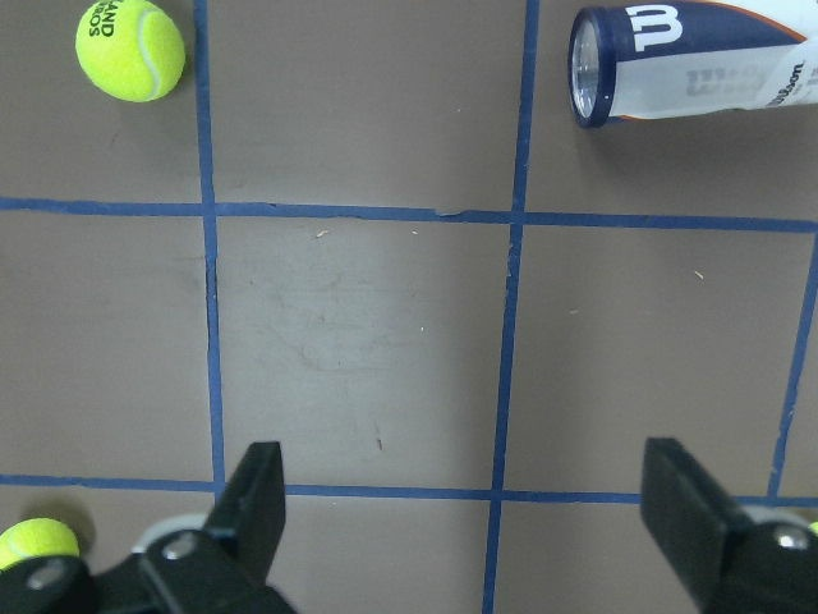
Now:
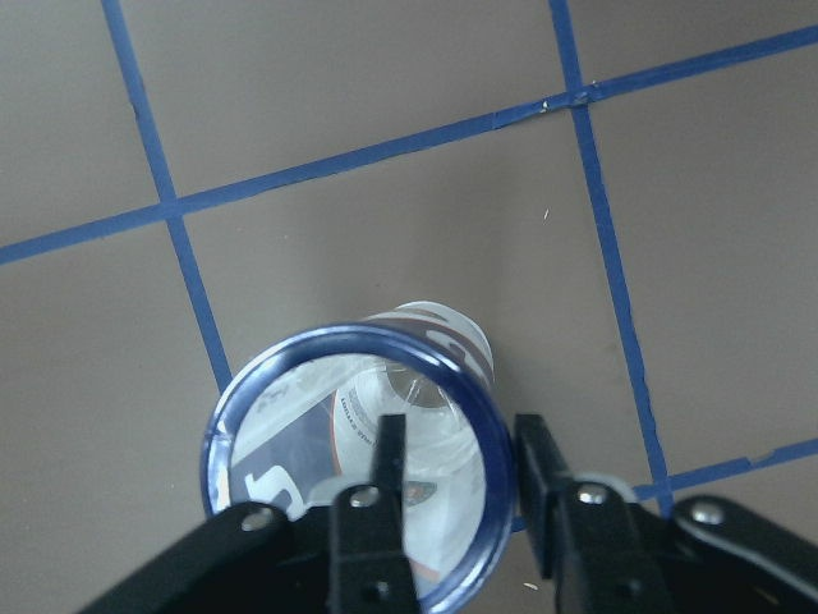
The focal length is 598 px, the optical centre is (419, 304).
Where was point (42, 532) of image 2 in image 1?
[340, 118]
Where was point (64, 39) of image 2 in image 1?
out of view
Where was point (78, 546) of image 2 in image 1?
[365, 138]
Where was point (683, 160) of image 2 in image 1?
out of view
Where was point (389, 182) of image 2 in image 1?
out of view
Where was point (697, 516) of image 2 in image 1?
on the gripper
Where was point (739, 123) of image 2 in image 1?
out of view
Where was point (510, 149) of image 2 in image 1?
out of view
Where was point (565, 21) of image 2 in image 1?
out of view
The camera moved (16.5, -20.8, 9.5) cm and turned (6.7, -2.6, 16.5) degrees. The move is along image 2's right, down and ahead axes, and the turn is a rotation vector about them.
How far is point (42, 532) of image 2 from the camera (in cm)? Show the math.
Match in image 1: (340, 118)
Lens distortion: small
With the camera's turn undone = (340, 118) rotated by (-6.7, 2.6, -16.5) degrees = (331, 217)
Parallax in y = 217 - 532 = -315 px
Pixels from centre = 217 - 304 = -87 px
Depth = (focal length × move down - pixels from centre × move ahead) / parallax = (598 × (-20.8) - (-87) × 9.5) / (-315) = (-12438.4 - (-826.5)) / (-315) = -11611.9 / (-315) = 36.9 cm
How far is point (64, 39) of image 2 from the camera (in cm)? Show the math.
Match in image 1: out of view, so can't triangulate
Estimated depth ≈ 33.7 cm
